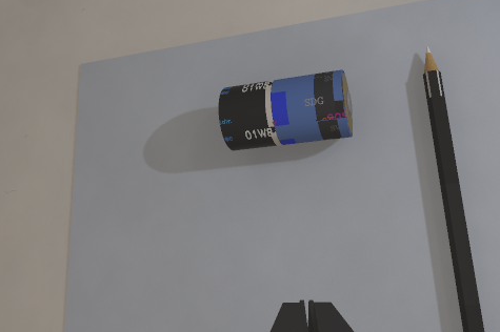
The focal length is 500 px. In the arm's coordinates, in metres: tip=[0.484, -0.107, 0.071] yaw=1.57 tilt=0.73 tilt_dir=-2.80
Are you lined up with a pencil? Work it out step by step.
Pencil: pixel (455, 220)
Going straight down, the gripper lands at: (365, 293)
Gap right in the picture ≈ 0.042 m
Gap up in the picture ≈ 0.031 m
Picture right, in the arm's axes = (cos(yaw), sin(yaw)) = (cos(1.57), sin(1.57)) = (0.001, 1.000)
Picture up, in the arm's axes = (-sin(yaw), cos(yaw)) = (-1.000, 0.001)
Move = gap right * picture right + gap up * picture up = 0.042 * (0.001, 1.000) + 0.031 * (-1.000, 0.001) = (-0.031, 0.042) m
Goal = tip + move = (0.484, -0.107) + (-0.031, 0.042) = (0.453, -0.065) m
Distance to move = sqrt((-0.031)^2 + 0.042^2) = 0.052 m
Lined up (within 0.02 m)? 0.052 >= 0.02, so no
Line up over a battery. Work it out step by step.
Battery: pixel (286, 111)
Going straight down, the gripper lands at: (365, 293)
Gap right in the picture ≈ -0.027 m
Gap up in the picture ≈ 0.082 m
Picture right, in the arm's axes = (cos(yaw), sin(yaw)) = (cos(1.57), sin(1.57)) = (0.001, 1.000)
Picture up, in the arm's axes = (-sin(yaw), cos(yaw)) = (-1.000, 0.001)
Move = gap right * picture right + gap up * picture up = -0.027 * (0.001, 1.000) + 0.082 * (-1.000, 0.001) = (-0.082, -0.027) m
Goal = tip + move = (0.484, -0.107) + (-0.082, -0.027) = (0.402, -0.134) m
Distance to move = sqrt((-0.082)^2 + (-0.027)^2) = 0.086 m
Already lined up (within 0.02 m)? 0.086 >= 0.02, so no
